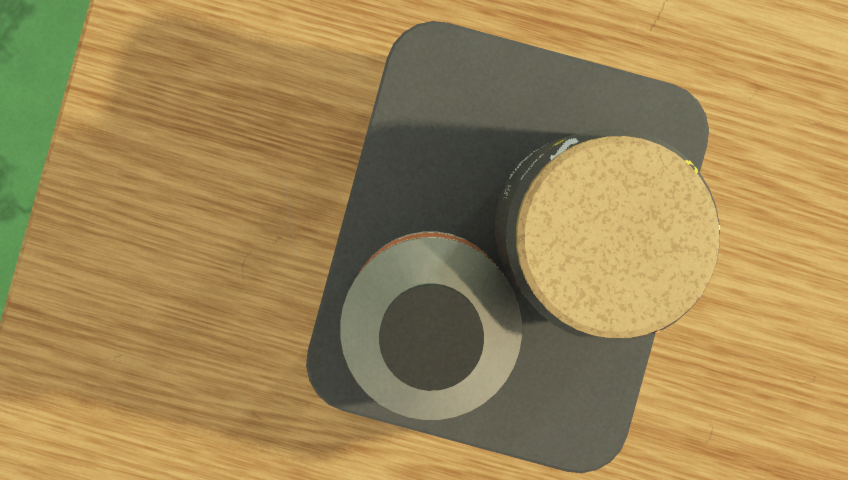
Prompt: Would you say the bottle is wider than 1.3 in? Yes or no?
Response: Yes

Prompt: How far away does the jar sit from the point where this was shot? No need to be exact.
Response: The depth is 26 in.

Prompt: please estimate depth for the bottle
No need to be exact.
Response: Approximately 26 in.

